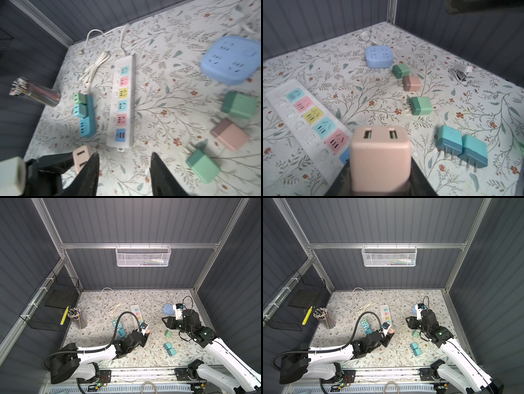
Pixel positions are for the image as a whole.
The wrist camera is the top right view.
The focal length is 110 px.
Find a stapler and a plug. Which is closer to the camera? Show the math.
Stapler: at (462, 72), depth: about 36.5 cm
Plug: at (380, 152), depth: about 6.7 cm
Depths: 6.7 < 36.5
Closer to the camera: plug
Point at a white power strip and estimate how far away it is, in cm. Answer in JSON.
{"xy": [304, 119], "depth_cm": 23.8}
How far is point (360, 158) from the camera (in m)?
0.067
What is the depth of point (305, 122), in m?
0.234
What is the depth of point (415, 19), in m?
0.602
